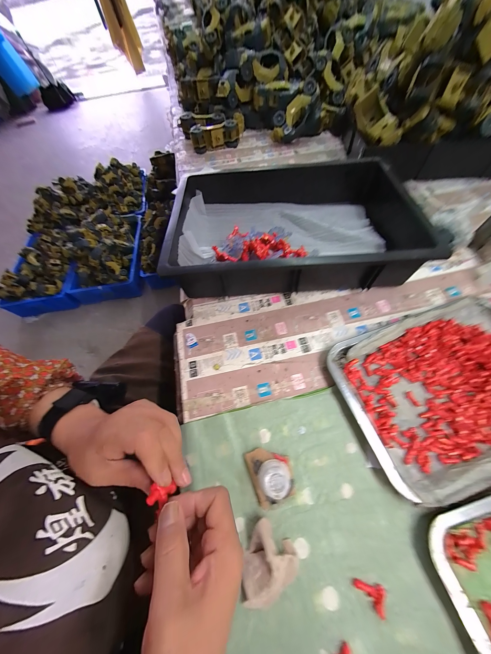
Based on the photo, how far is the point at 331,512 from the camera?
256mm

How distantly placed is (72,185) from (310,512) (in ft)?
7.419

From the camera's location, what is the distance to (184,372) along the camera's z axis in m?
0.347

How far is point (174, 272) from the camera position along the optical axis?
0.328m

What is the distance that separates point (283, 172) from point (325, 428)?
1.717 feet

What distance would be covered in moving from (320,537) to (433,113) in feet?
2.727

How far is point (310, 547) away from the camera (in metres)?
0.245

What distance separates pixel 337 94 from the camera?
727 millimetres

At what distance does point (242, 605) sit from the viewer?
225 mm

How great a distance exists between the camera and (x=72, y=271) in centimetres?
129.8

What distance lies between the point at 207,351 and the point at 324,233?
357mm

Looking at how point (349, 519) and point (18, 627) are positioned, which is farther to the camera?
point (349, 519)

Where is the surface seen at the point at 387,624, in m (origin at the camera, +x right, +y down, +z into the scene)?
(0.145, 0.305, 0.216)

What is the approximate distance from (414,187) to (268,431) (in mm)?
713

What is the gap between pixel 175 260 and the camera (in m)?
0.374

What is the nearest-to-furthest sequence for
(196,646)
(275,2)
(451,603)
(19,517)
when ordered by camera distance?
(196,646) → (19,517) → (451,603) → (275,2)

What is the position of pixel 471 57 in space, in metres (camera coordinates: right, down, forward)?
(0.474, -0.566, 0.443)

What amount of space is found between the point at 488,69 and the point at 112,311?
1.667 meters

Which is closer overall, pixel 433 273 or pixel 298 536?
pixel 298 536

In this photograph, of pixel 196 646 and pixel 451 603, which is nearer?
pixel 196 646

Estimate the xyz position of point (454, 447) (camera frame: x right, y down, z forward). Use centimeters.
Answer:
(27.1, 15.6, 27.4)

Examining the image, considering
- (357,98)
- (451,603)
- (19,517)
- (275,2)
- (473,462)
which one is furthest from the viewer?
(275,2)

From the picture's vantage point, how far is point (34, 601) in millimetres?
149
